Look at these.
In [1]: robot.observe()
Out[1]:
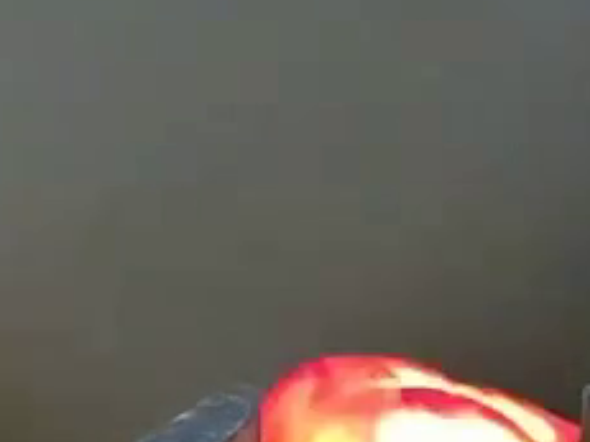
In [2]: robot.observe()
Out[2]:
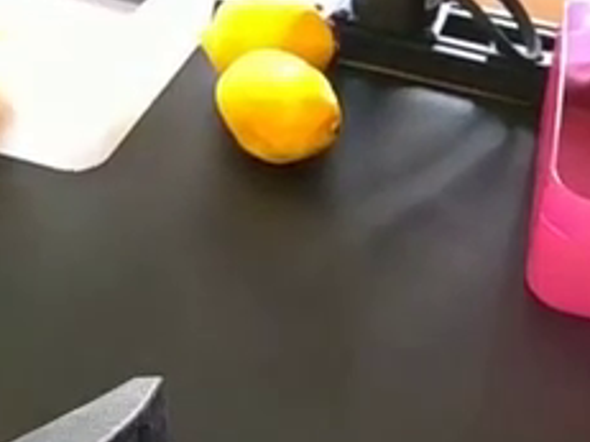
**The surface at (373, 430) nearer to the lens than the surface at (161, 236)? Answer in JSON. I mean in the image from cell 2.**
{"result": true}

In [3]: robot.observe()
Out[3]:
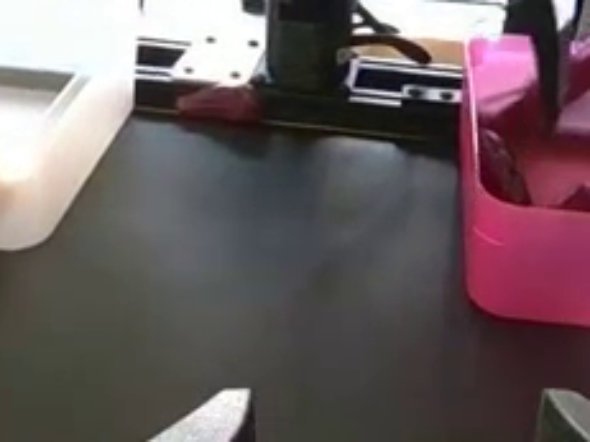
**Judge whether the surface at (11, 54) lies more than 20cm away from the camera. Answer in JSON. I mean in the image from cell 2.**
{"result": true}

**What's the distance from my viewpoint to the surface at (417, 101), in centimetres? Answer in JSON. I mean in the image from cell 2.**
{"result_cm": 49}

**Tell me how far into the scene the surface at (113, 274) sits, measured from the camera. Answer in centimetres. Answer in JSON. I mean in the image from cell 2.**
{"result_cm": 36}

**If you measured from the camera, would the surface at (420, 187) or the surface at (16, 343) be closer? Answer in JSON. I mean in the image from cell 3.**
{"result": "surface at (16, 343)"}

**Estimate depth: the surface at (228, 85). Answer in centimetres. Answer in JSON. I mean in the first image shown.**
{"result_cm": 19}

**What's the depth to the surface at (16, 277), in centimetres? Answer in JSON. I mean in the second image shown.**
{"result_cm": 35}

